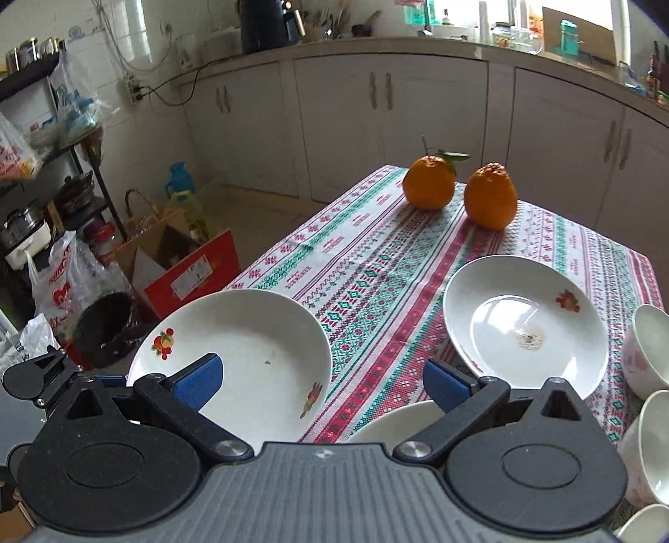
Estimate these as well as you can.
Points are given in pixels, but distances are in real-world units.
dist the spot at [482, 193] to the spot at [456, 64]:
71.0 cm
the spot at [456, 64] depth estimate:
72.4 cm
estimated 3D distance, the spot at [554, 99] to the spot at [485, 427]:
103.8 cm
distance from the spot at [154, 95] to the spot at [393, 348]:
180.2 cm
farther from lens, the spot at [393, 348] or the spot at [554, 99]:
the spot at [554, 99]
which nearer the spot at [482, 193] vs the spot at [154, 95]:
the spot at [482, 193]
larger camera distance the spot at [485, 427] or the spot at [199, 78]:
the spot at [199, 78]
